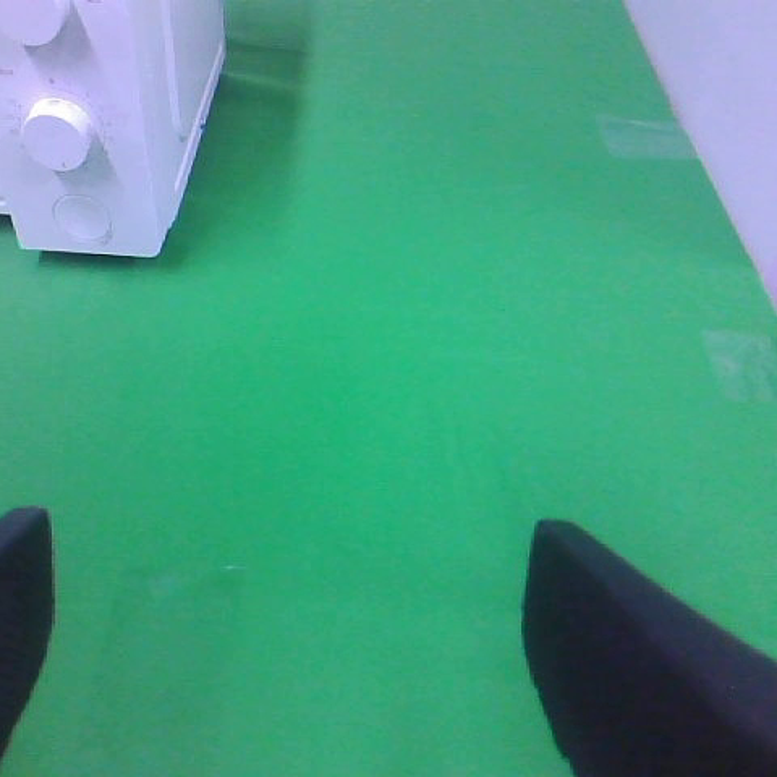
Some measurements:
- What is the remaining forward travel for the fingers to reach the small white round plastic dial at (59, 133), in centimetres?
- Still 35.4 centimetres.
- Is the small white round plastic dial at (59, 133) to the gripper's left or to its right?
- Hmm, left.
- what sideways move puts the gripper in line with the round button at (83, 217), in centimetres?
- 12.3 centimetres left.
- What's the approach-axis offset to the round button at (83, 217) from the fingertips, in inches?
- Roughly 15.4 inches ahead of the tips.
